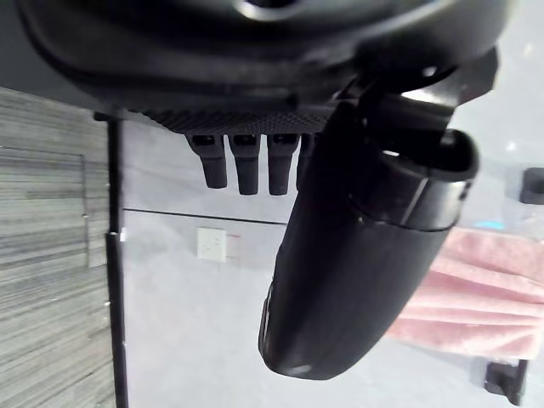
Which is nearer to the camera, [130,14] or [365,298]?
[130,14]

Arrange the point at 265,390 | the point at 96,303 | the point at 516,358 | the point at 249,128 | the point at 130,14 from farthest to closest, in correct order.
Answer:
the point at 96,303, the point at 265,390, the point at 516,358, the point at 249,128, the point at 130,14

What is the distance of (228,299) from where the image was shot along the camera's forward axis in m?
0.71

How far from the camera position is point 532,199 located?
0.44 metres

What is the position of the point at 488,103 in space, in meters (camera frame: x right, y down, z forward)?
(0.361, -0.194, 0.454)

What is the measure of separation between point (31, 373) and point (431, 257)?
101.6 cm

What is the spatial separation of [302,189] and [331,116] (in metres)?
0.02

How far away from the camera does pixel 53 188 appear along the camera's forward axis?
0.70 metres

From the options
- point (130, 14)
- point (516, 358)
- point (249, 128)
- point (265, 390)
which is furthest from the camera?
point (265, 390)

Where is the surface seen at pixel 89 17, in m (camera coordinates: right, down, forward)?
(-0.031, -0.031, 0.041)

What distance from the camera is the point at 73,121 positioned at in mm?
742

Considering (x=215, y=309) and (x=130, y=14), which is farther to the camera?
(x=215, y=309)

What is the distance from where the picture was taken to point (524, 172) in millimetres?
441

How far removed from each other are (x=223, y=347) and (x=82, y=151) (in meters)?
0.70

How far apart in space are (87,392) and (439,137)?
3.836ft

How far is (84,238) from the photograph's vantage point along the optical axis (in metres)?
0.79

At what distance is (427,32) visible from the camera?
42mm

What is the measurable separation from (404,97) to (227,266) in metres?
0.69

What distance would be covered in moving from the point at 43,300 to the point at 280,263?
923 mm

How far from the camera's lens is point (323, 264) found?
0.06m

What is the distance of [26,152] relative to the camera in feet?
2.11

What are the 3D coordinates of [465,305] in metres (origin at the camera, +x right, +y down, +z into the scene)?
(0.292, 0.147, 0.415)

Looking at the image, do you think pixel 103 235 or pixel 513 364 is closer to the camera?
pixel 513 364
